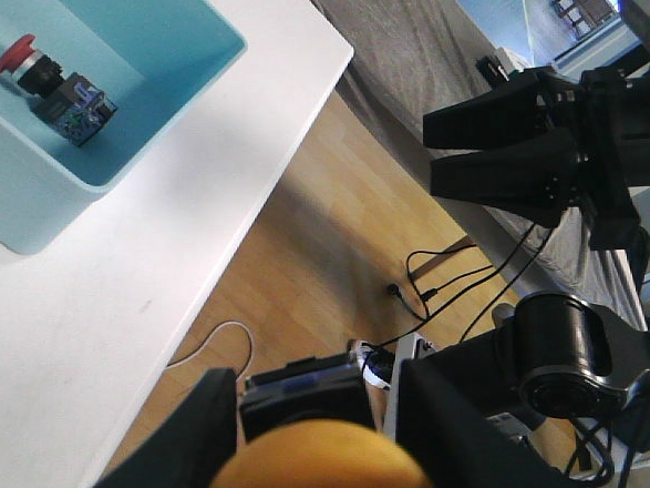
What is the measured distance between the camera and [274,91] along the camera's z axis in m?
0.602

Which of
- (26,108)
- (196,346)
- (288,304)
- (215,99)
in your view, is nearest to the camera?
(26,108)

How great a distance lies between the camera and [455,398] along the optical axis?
0.088 m

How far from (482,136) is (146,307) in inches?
10.10

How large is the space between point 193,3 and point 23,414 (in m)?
0.325

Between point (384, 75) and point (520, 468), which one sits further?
point (384, 75)

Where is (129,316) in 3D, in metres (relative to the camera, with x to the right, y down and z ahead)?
(-0.134, 0.049, 0.375)

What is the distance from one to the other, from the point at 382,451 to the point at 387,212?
185.5 centimetres

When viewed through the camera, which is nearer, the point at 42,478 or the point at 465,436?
the point at 465,436

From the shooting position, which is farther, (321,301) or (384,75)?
(321,301)

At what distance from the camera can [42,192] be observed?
0.295 metres

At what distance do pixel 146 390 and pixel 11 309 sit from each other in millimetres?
96

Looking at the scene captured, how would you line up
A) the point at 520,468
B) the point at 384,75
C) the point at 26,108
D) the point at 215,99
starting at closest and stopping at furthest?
the point at 520,468 → the point at 26,108 → the point at 215,99 → the point at 384,75

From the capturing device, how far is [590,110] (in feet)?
1.021

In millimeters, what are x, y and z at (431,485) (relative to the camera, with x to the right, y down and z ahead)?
(16, 36, 82)

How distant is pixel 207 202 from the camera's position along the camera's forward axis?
466 millimetres

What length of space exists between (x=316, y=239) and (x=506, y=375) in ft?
3.793

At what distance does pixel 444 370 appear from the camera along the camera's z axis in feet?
1.654

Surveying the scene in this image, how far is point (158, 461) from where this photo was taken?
7.1cm

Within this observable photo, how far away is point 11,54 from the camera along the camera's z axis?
35.4 centimetres

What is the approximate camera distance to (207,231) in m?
0.453

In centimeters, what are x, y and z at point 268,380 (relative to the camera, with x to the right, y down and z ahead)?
(-1.0, 2.5, 10.2)

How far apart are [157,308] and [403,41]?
2.355ft
